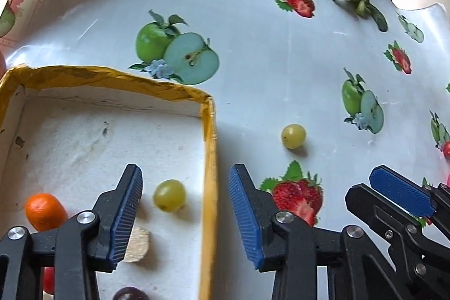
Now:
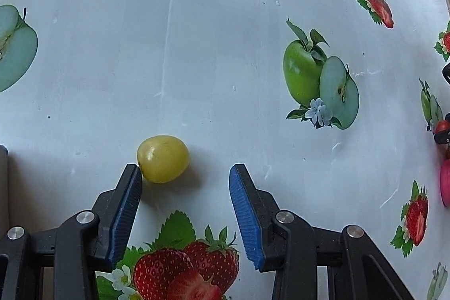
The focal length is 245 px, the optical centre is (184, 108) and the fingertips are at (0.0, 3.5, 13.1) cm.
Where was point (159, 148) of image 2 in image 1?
[294, 130]
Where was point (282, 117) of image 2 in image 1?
[341, 120]
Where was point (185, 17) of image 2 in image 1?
[296, 62]
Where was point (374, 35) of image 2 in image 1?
[395, 80]
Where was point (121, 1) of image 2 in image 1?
[265, 49]
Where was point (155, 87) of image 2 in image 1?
[283, 96]
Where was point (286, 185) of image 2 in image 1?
[344, 158]
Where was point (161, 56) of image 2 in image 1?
[285, 80]
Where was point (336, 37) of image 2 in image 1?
[370, 80]
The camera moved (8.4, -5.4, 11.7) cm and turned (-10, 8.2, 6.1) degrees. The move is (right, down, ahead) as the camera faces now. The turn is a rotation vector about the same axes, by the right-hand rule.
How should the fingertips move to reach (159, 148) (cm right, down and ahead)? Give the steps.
Match in image 1: (294, 130)
Lens distortion: too large to triangulate
Depth: about 11.9 cm
Right of the camera = (x - centre x) * depth / focal length = (159 - 184) * 11.9 / 245 = -1.2 cm
Down from the camera = (y - centre y) * depth / focal length = (148 - 108) * 11.9 / 245 = 1.9 cm
From the fingertips = (right, down, depth) - fingertips = (-1.2, 1.9, 11.9) - (0.0, 3.5, 13.1) = (-1.2, -1.6, -1.2) cm
Between the fingers? maybe
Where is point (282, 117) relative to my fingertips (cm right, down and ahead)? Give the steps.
Match in image 1: (341, 120)
Lens distortion: large, but it has little effect on this depth
Without the rotation = (341, 120) rotated by (10, -8.2, -6.1) degrees = (295, 64)
Parallax in y = 64 - 117 = -53 px
Pixels from centre = 64 - 108 = -44 px
Depth = (focal length * move down - pixels from centre * move ahead) / parallax = (245 * (-5.4) - (-44) * 11.7) / (-53) = (-1323 - (-514.8)) / (-53) = -808.2 / (-53) = 15.2 cm
Right of the camera: about 6.4 cm
Down from the camera: about 0.6 cm
From the fingertips = (right, down, depth) - fingertips = (6.4, 0.6, 15.2) - (0.0, 3.5, 13.1) = (6.4, -2.9, 2.1) cm
Between the fingers? no
